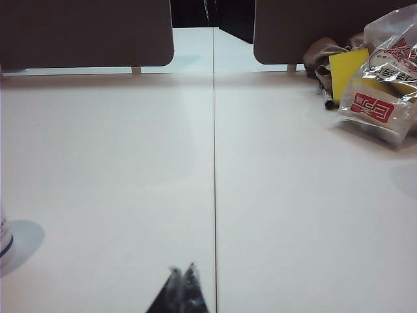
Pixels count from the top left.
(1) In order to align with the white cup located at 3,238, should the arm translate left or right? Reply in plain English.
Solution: That's left.
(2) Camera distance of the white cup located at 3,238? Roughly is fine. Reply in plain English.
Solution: 11 inches, roughly.
